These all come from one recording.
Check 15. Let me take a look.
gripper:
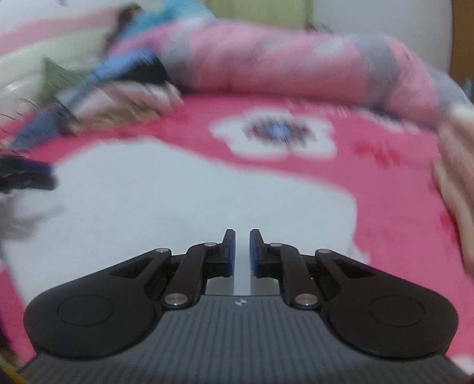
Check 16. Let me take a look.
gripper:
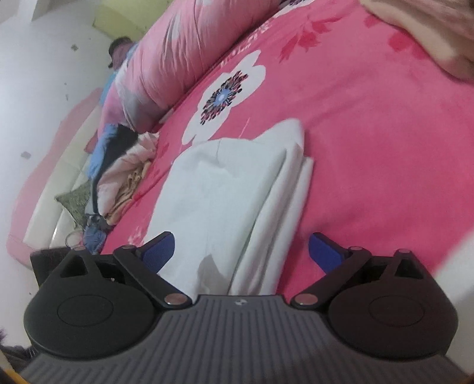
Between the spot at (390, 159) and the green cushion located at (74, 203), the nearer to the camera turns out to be the spot at (390, 159).
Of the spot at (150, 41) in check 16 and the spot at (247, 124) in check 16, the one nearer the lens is the spot at (247, 124) in check 16.
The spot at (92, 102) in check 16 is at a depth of 1570 mm.
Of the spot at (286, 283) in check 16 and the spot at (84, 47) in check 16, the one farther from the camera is the spot at (84, 47) in check 16.
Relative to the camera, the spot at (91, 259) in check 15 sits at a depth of 161 mm.
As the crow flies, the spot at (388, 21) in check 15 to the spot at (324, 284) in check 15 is 2701 mm.
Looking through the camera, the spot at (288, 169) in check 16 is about 164 mm away.
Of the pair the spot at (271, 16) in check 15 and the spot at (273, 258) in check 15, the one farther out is the spot at (271, 16) in check 15.
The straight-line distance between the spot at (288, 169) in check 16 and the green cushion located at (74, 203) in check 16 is 1344 mm.
